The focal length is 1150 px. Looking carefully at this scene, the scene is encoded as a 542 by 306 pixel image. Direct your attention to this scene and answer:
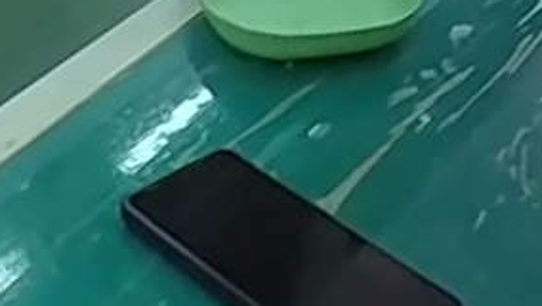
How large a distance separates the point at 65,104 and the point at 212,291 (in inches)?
7.70

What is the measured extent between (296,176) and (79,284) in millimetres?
136

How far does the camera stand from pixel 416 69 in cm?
73.7

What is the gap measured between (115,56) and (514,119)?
251 millimetres

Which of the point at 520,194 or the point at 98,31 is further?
the point at 98,31

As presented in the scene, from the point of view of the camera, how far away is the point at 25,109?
2.238ft

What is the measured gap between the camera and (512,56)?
2.504 feet

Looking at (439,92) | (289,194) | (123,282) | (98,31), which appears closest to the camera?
(123,282)

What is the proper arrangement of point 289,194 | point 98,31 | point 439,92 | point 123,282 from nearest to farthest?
point 123,282
point 289,194
point 439,92
point 98,31

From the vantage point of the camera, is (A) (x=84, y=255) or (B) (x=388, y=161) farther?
(B) (x=388, y=161)

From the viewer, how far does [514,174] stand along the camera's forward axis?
649mm

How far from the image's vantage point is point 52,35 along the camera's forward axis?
78.7 cm

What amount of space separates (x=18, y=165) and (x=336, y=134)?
0.18 meters

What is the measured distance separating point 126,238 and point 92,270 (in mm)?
30

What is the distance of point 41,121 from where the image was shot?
67.0cm

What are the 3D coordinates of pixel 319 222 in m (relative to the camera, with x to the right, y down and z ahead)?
(0.025, 0.035, 0.588)

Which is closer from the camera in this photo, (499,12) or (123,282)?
(123,282)

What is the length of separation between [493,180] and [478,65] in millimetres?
114

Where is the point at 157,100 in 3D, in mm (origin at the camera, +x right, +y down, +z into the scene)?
(-68, -31, 686)

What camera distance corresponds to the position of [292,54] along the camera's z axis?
2.390 ft

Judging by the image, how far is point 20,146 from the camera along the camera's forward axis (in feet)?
2.13

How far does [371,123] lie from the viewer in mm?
677

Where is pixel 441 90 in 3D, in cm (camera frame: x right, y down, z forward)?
(10.4, -3.8, 71.1)
